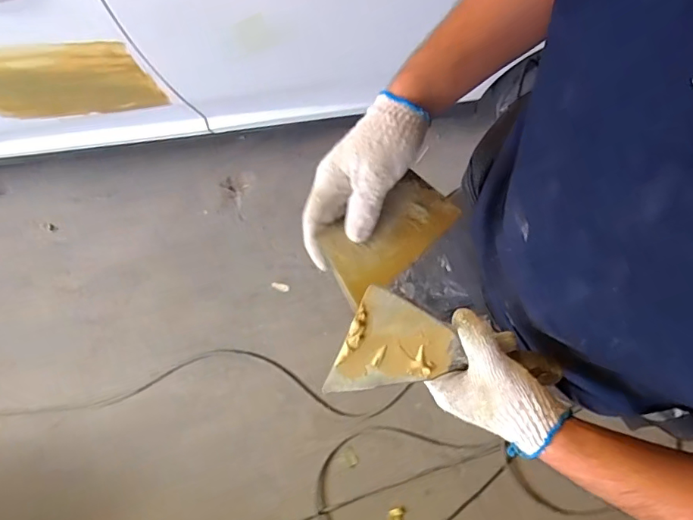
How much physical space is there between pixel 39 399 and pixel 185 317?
510 millimetres

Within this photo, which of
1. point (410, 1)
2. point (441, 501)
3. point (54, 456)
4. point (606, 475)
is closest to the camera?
point (606, 475)

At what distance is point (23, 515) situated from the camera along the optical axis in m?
1.46

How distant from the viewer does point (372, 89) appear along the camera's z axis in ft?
3.91

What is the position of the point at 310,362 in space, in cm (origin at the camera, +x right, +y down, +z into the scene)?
(-10.7, 30.8, 144.0)

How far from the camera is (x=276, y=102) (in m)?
1.22

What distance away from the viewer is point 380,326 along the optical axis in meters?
0.36

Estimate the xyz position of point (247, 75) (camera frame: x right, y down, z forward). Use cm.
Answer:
(-21.6, -40.5, 106.6)

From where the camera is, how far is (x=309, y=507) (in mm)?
1347

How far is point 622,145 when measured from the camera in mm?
233

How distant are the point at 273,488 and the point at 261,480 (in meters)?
0.04

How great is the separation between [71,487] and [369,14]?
1529 mm

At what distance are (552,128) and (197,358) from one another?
4.436ft

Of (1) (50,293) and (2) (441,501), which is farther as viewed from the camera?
(1) (50,293)

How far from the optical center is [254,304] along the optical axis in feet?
4.86

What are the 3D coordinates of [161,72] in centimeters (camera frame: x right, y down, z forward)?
(-39.0, -39.8, 104.1)

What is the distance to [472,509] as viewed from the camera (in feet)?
4.42

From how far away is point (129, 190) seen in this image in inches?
64.19

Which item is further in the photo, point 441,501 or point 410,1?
point 441,501

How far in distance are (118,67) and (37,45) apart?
0.469ft

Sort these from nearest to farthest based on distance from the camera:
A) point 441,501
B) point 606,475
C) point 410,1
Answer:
point 606,475 → point 410,1 → point 441,501

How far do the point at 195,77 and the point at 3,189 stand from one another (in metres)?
1.15
